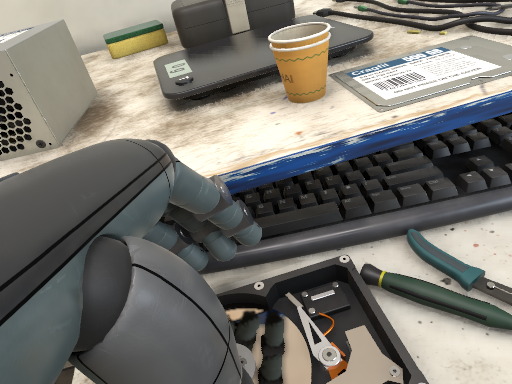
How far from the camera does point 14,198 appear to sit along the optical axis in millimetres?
76

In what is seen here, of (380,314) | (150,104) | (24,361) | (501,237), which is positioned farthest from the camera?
(150,104)

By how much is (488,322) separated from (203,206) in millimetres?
178

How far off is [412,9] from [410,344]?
411mm

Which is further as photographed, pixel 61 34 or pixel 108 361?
pixel 61 34

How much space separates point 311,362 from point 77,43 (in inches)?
27.97

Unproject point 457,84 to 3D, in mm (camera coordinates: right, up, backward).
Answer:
(148, 79, -274)

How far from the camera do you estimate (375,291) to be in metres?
0.26

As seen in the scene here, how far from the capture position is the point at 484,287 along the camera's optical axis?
240 millimetres

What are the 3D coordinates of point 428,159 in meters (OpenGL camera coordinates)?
(0.152, 0.029, -0.329)

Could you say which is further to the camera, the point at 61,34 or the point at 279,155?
the point at 61,34

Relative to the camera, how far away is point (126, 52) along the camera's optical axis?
1.964 ft

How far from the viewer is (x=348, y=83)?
0.32 m

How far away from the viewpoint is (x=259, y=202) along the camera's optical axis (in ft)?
1.08

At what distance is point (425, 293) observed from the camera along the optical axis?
23.5 centimetres

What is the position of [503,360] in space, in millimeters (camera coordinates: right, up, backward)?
(136, -93, -206)

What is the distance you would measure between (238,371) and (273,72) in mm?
310

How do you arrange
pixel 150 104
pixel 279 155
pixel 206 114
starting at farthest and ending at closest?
pixel 150 104
pixel 206 114
pixel 279 155

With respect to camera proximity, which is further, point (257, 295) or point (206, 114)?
point (206, 114)

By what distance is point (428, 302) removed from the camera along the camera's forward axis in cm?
23.5

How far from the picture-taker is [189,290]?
0.303ft

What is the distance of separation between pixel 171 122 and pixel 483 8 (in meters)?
0.38

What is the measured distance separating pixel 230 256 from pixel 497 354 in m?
0.16
